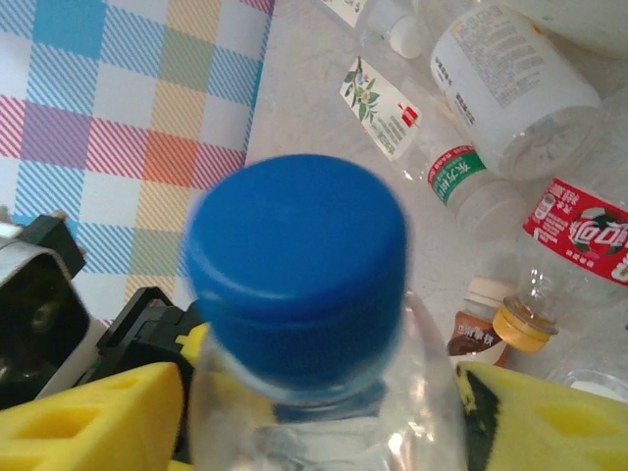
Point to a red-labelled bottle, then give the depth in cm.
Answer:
(579, 232), 18.1 cm

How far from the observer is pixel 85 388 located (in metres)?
0.076

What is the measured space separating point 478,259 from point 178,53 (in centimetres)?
61.1

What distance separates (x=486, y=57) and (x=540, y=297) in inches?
5.61

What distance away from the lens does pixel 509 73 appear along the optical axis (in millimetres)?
215

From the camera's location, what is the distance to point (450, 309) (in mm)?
307

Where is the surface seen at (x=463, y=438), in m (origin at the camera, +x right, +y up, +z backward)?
(0.033, -0.044, -0.083)

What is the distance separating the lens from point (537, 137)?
8.16 inches

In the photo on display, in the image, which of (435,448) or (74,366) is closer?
(435,448)

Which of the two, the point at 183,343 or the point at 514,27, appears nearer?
the point at 183,343

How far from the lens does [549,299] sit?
20.4 centimetres

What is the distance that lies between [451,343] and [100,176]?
0.609 m

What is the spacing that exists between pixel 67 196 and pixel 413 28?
0.576 meters

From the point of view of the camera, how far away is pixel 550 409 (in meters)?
0.068

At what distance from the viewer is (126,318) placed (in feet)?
0.550

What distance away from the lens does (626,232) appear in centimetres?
17.1

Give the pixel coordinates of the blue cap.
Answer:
(294,260)

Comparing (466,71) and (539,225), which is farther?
(466,71)

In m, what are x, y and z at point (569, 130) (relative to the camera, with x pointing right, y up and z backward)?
(0.140, 0.057, -0.205)
